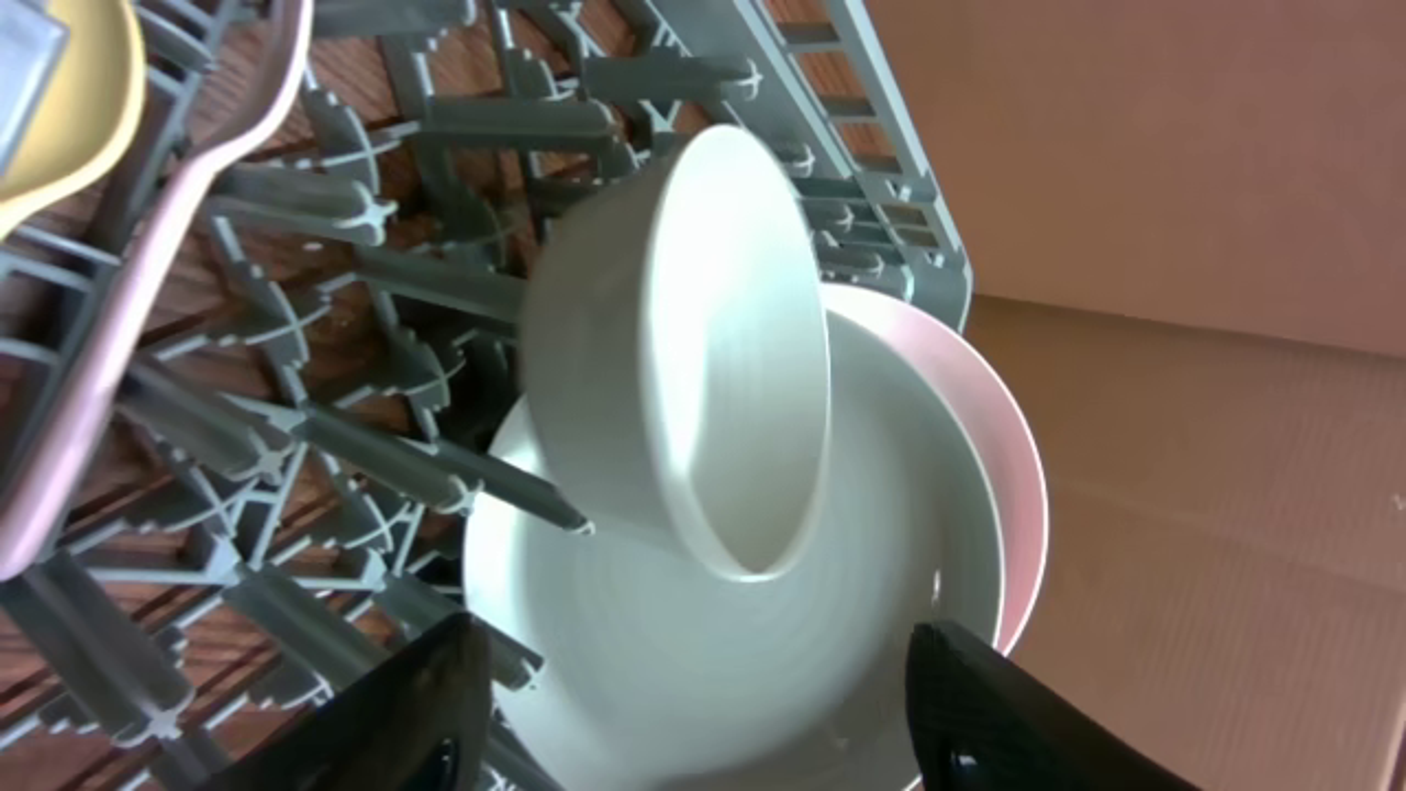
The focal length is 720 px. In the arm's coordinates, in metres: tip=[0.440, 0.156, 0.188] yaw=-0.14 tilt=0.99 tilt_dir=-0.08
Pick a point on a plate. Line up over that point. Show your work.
Plate: at (719, 684)
Going straight down, the gripper lands at: (209, 416)
Offset right in the image ≈ 0.103 m
Offset up in the image ≈ -0.120 m
Image right, in the arm's axes = (cos(yaw), sin(yaw)) = (cos(-0.14), sin(-0.14)) = (0.990, -0.140)
Image up, in the arm's axes = (-sin(yaw), cos(yaw)) = (0.140, 0.990)
Move = offset right × image right + offset up × image up = 0.103 × (0.990, -0.140) + (-0.120) × (0.140, 0.990) = (0.085, -0.133) m
New position = tip + move = (0.440, 0.156) + (0.085, -0.133) = (0.525, 0.023) m
Distance to move = √(0.085² + (-0.133)²) = 0.158 m
Lined up already (within 0.02 m)? 0.158 ≥ 0.02, so no
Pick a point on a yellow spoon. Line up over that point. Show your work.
Yellow spoon: at (80, 132)
Going straight down, the gripper lands at: (209, 416)
Offset right in the image ≈ -0.005 m
Offset up in the image ≈ 0.063 m
Image right, in the arm's axes = (cos(yaw), sin(yaw)) = (cos(-0.14), sin(-0.14)) = (0.990, -0.140)
Image up, in the arm's axes = (-sin(yaw), cos(yaw)) = (0.140, 0.990)
Move = offset right × image right + offset up × image up = -0.005 × (0.990, -0.140) + 0.063 × (0.140, 0.990) = (0.004, 0.063) m
New position = tip + move = (0.440, 0.156) + (0.004, 0.063) = (0.444, 0.219) m
Distance to move = √(0.004² + 0.063²) = 0.063 m
Lined up already (within 0.02 m)? 0.063 ≥ 0.02, so no
